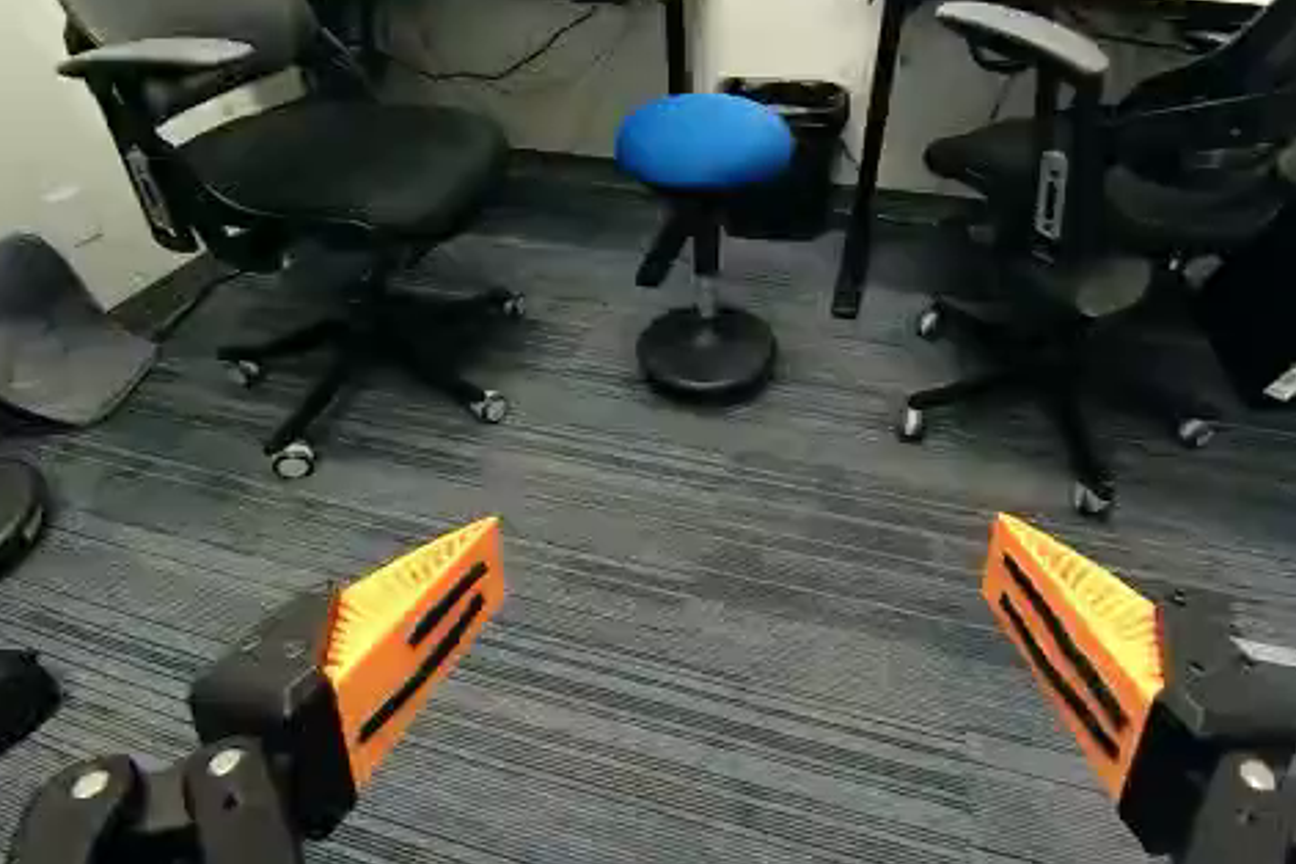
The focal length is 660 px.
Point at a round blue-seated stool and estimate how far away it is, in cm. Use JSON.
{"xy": [697, 149], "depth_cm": 110.2}
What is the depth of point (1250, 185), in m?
1.01
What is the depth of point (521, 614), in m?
1.08
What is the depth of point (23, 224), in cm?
141.3
